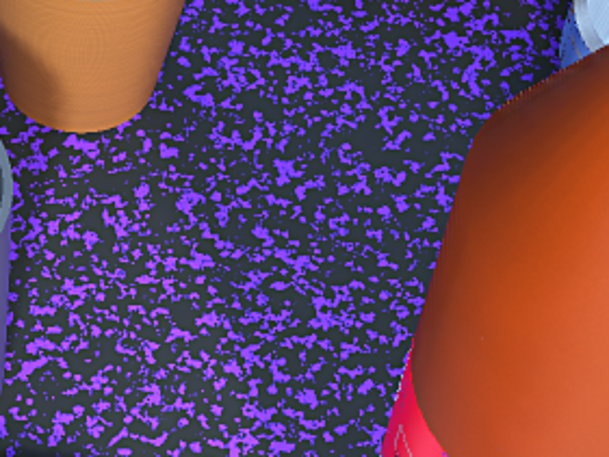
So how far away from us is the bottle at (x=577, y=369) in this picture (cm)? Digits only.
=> 58.7
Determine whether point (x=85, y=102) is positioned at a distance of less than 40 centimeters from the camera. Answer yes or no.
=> no
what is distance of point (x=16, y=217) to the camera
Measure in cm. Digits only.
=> 86.7
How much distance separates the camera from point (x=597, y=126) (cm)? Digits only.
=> 56.4
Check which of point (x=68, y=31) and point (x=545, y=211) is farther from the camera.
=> point (x=68, y=31)
